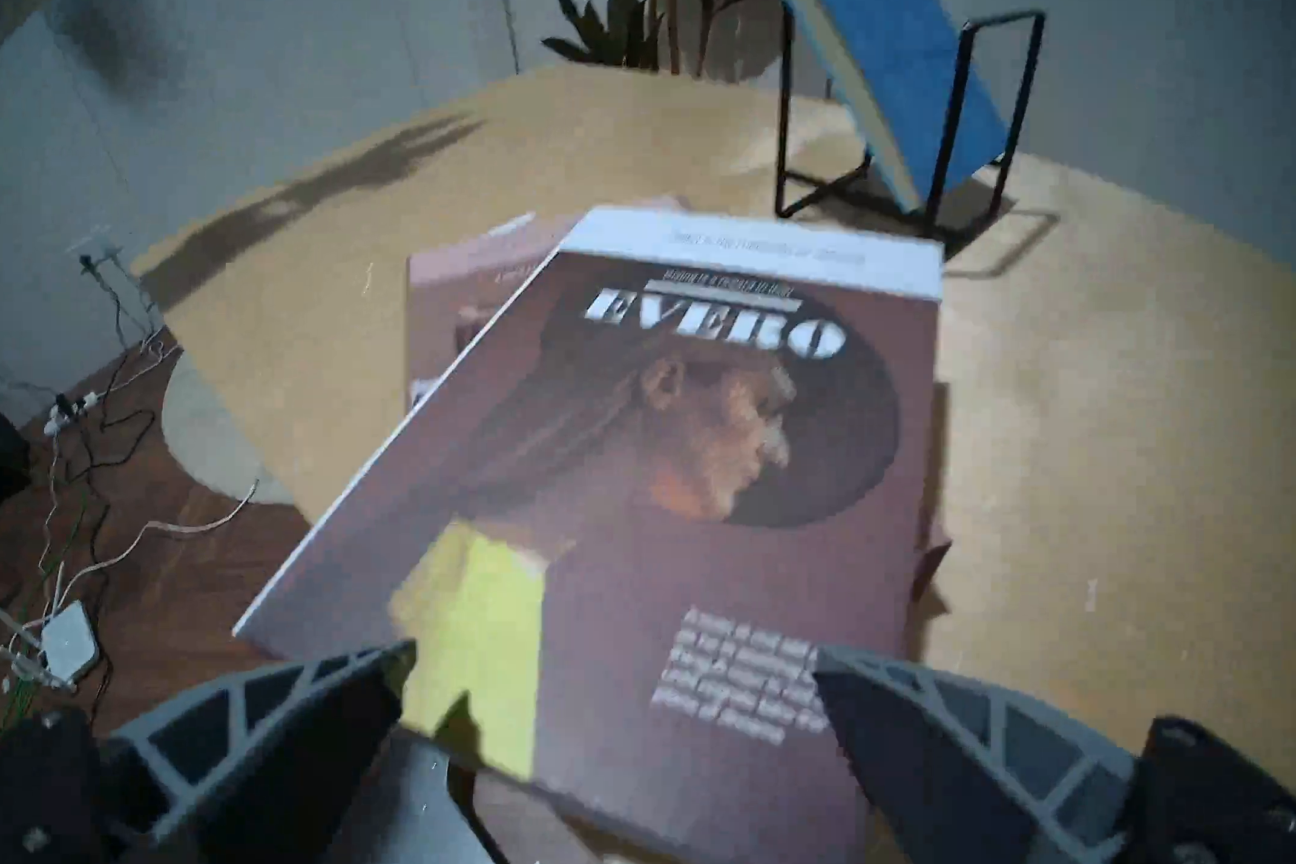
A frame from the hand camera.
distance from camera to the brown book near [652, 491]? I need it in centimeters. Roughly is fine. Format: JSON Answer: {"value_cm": 17}
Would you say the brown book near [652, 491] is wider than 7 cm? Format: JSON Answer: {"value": true}
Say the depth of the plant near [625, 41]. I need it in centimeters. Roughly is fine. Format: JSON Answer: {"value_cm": 128}
